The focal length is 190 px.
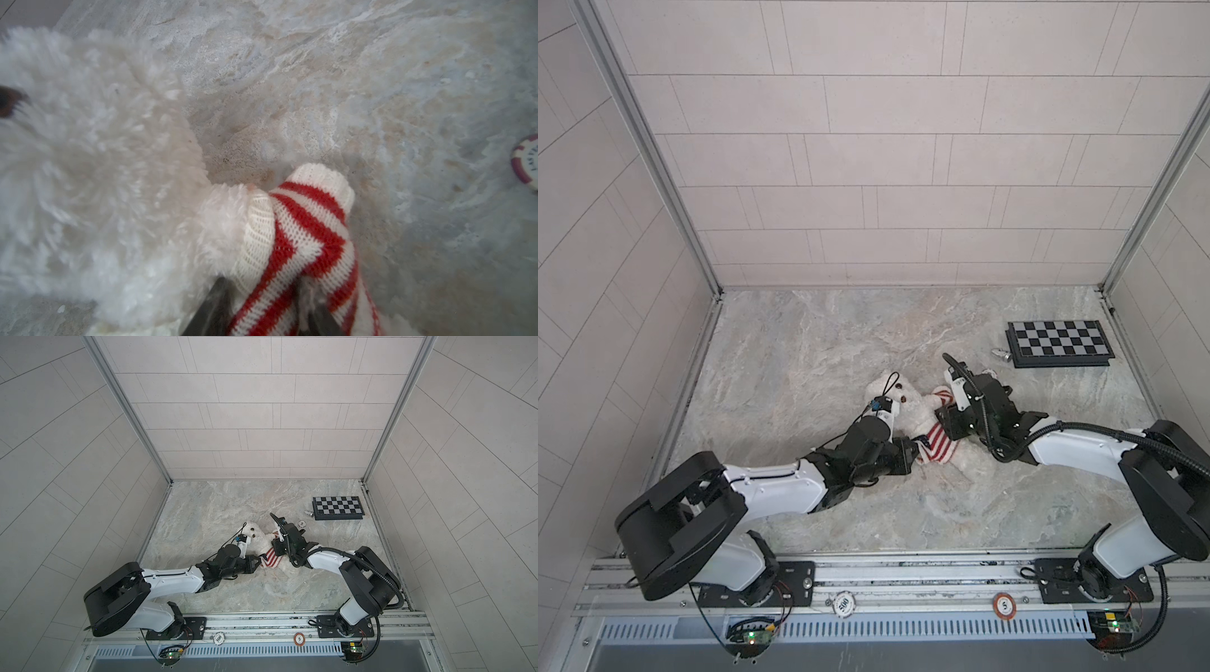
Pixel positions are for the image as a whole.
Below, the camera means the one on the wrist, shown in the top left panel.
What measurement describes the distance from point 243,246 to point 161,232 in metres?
0.035

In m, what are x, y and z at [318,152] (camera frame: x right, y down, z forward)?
(0.051, -0.022, 0.162)

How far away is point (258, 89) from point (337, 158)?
10.5 cm

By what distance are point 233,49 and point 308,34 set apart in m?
0.087

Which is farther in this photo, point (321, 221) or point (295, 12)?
point (295, 12)

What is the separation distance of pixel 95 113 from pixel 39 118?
1.5 centimetres

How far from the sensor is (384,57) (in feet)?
0.560

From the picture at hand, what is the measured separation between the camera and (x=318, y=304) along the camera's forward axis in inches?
2.65

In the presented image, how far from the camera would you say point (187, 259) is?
8.0 cm

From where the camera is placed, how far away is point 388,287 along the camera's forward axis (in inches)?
4.88

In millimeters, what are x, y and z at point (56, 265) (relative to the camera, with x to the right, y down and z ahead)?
(-72, 28, 67)

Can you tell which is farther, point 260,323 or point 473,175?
point 473,175

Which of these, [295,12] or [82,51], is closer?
[82,51]

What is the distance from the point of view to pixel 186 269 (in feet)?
0.260

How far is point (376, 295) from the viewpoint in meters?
0.124

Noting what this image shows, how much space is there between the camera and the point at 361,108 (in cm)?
16.3

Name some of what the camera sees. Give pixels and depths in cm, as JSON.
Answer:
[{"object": "sleeve", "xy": [314, 209], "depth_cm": 8.8}]

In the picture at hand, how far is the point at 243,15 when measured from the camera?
0.239 meters
